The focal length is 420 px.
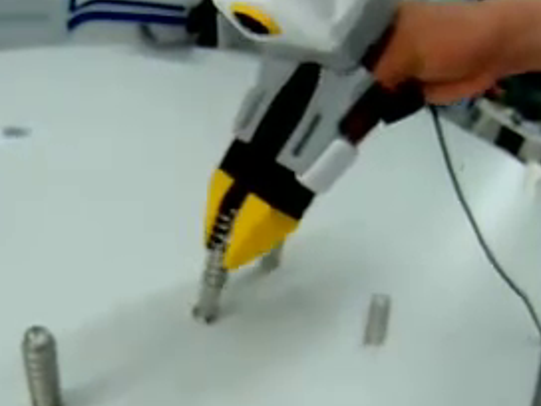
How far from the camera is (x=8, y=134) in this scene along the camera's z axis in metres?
0.436

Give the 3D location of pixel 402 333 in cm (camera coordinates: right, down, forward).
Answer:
(11.0, 10.1, 32.0)

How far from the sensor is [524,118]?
507.7 cm

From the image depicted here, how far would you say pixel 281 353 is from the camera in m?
0.264

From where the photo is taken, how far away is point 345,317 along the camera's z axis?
31.7cm

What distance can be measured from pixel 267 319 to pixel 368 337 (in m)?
0.080

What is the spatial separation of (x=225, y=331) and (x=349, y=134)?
148 millimetres

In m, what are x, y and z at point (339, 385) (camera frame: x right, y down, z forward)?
(0.047, 0.115, 0.253)

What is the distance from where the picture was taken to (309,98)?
9.37 inches

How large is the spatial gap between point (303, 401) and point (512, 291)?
1.184 feet

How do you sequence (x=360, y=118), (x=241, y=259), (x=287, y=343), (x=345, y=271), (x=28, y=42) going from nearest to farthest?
1. (x=360, y=118)
2. (x=241, y=259)
3. (x=287, y=343)
4. (x=345, y=271)
5. (x=28, y=42)

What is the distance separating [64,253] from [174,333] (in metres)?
0.109

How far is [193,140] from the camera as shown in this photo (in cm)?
55.5

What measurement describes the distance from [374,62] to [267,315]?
0.184 m

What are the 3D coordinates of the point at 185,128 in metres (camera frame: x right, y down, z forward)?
(-0.117, -0.108, 0.587)

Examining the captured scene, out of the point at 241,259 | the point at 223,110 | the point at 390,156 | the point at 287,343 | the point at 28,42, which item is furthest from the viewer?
the point at 28,42

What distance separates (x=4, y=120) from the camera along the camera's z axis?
47.3cm

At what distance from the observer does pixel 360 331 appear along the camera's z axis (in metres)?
0.308

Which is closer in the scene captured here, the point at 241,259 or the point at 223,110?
the point at 241,259

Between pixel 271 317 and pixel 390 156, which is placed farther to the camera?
pixel 390 156

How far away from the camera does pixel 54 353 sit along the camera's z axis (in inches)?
6.17

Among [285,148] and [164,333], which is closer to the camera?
[285,148]

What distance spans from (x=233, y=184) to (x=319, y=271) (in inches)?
5.87
